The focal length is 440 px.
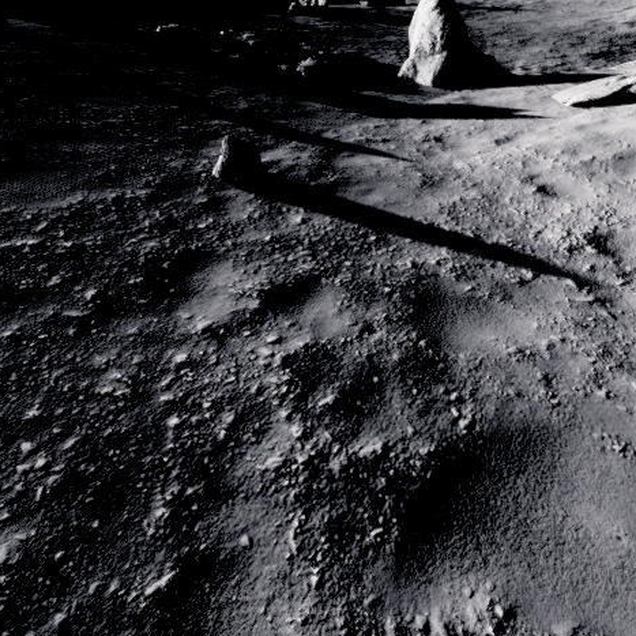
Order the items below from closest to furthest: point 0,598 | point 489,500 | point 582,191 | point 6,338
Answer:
point 0,598
point 489,500
point 6,338
point 582,191

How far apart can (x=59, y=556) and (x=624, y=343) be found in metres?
3.92

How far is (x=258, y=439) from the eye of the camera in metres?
2.52

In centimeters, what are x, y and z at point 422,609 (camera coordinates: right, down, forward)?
(43, 123, 194)

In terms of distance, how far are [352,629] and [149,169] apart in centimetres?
551

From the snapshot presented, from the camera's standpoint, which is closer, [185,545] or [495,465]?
[185,545]

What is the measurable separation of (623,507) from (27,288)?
13.5 ft

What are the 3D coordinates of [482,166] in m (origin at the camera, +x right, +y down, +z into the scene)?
(2.38, -2.23, 6.59)

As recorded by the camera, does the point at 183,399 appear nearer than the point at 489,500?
No

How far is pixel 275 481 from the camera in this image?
7.62 feet

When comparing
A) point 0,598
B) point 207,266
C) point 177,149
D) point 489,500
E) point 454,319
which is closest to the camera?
point 0,598

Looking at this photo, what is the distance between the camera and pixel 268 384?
286cm

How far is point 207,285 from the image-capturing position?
145 inches

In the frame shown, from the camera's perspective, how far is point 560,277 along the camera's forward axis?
14.0ft

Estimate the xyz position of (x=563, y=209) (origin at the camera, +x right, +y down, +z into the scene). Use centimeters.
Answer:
(283, -128, 535)

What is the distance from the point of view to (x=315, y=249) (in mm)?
4340

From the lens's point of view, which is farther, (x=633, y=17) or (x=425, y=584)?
(x=633, y=17)

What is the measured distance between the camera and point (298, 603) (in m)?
1.89

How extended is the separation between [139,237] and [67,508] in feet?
9.16

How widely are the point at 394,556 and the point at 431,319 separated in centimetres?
193

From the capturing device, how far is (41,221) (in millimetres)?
4085

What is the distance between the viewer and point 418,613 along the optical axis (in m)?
1.92

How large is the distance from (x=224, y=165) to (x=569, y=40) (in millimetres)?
25347
